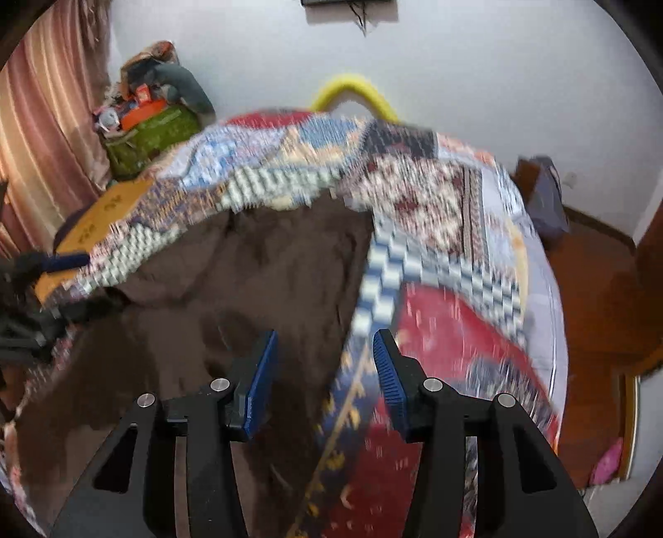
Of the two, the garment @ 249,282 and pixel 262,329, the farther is the garment @ 249,282.
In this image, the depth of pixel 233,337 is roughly 17.5 cm.
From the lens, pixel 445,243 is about 29.0 cm away.
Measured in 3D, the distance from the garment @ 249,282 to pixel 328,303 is 7.7 cm.
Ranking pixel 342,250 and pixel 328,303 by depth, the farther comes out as pixel 342,250.
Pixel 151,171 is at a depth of 73.0 cm.
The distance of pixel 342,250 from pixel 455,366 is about 12.6 cm.
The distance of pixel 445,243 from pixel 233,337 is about 25.9 cm.
